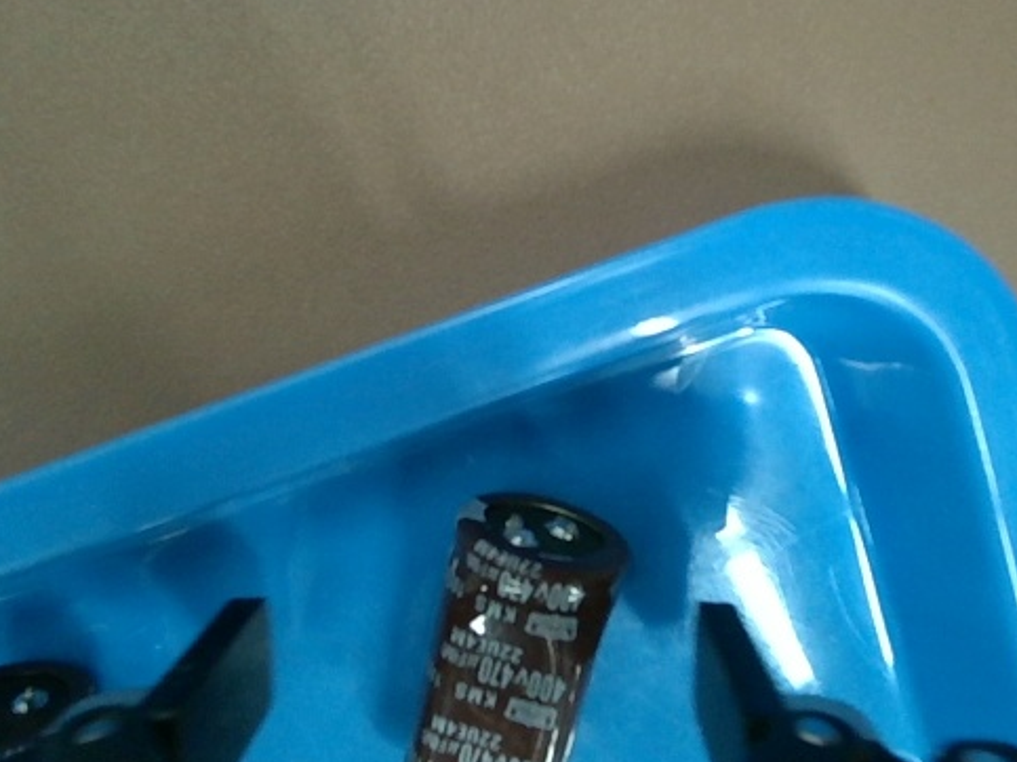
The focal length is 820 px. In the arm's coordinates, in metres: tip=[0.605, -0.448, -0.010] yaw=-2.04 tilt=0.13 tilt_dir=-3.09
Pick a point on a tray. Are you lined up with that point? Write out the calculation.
Tray: at (845, 462)
Going straight down, the gripper lands at: (481, 654)
Offset right in the picture ≈ 0.070 m
Offset up in the picture ≈ 0.040 m
Picture right, in the arm's axes = (cos(yaw), sin(yaw)) = (cos(-2.04), sin(-2.04)) = (-0.452, -0.892)
Picture up, in the arm's axes = (-sin(yaw), cos(yaw)) = (0.892, -0.452)
Move = offset right · picture right + offset up · picture up = 0.070 · (-0.452, -0.892) + 0.040 · (0.892, -0.452) = (0.004, -0.081) m
Goal = tip + move = (0.605, -0.448) + (0.004, -0.081) = (0.609, -0.529) m
Length of the move = √(0.004² + (-0.081)²) = 0.081 m
Lined up (within 0.02 m)? 0.081 ≥ 0.02, so no
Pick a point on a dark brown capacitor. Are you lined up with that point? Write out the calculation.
Dark brown capacitor: at (508, 674)
Going straight down, the gripper lands at: (481, 654)
Offset right in the picture ≈ 0.005 m
Offset up in the picture ≈ 0.017 m (measured parallel to the ground, though from here the point appears below the landing spot)
Picture right, in the arm's axes = (cos(yaw), sin(yaw)) = (cos(-2.04), sin(-2.04)) = (-0.452, -0.892)
Picture up, in the arm's axes = (-sin(yaw), cos(yaw)) = (0.892, -0.452)
Move = offset right · picture right + offset up · picture up = 0.005 · (-0.452, -0.892) + 0.017 · (0.892, -0.452) = (0.013, -0.012) m
Goal = tip + move = (0.605, -0.448) + (0.013, -0.012) = (0.618, -0.460) m
Length of the move = √(0.013² + (-0.012)²) = 0.018 m
Lined up (within 0.02 m)? 0.018 < 0.02, so yes
